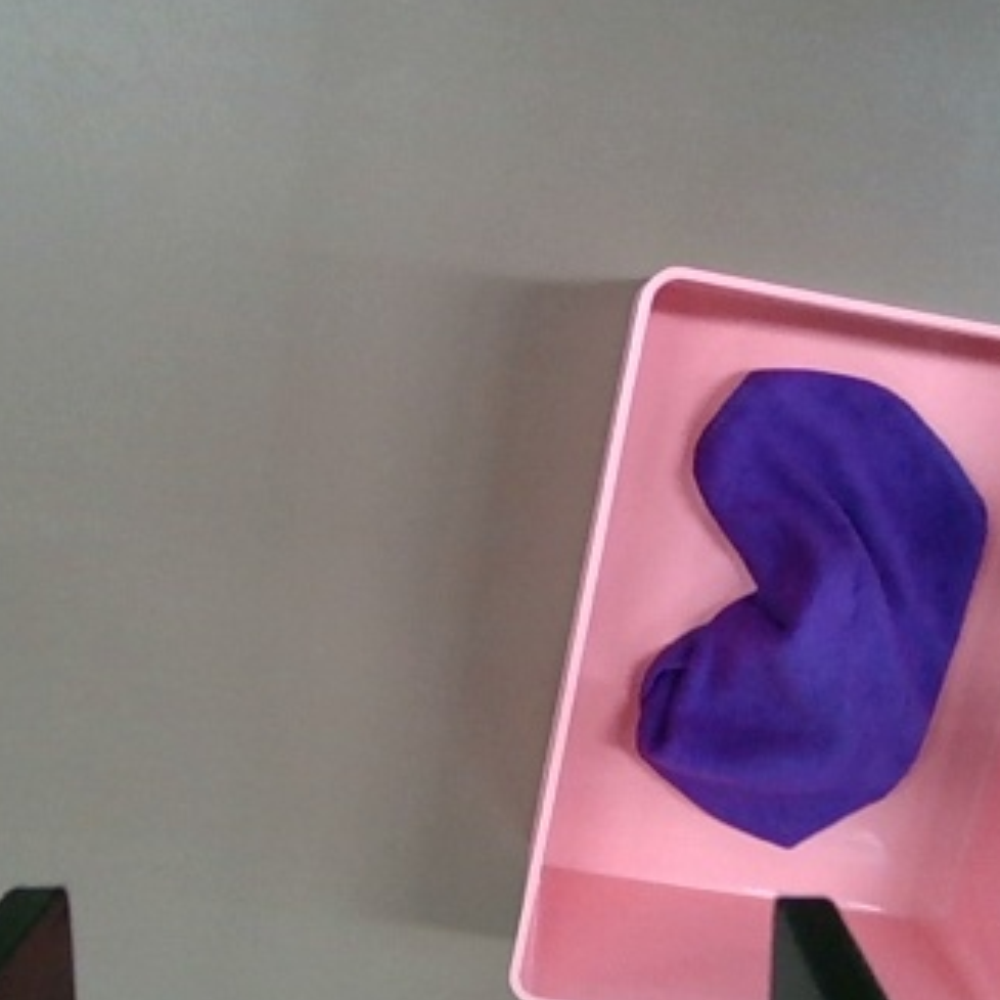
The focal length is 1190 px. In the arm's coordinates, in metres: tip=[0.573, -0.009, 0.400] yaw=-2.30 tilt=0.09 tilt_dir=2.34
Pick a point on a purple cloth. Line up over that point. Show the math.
Purple cloth: pixel (789, 707)
Going straight down, the gripper lands at: (487, 440)
Gap right in the image ≈ 0.138 m
Gap up in the image ≈ -0.121 m
Image right, in the arm's axes = (cos(yaw), sin(yaw)) = (cos(-2.30), sin(-2.30)) = (-0.666, -0.746)
Image up, in the arm's axes = (-sin(yaw), cos(yaw)) = (0.746, -0.666)
Move = gap right × image right + gap up × image up = 0.138 × (-0.666, -0.746) + (-0.121) × (0.746, -0.666) = (-0.182, -0.022) m
New position = tip + move = (0.573, -0.009) + (-0.182, -0.022) = (0.391, -0.031) m
Distance to move = √((-0.182)² + (-0.022)²) = 0.183 m
Lined up before the move (within 0.02 m)? 0.183 ≥ 0.02, so no
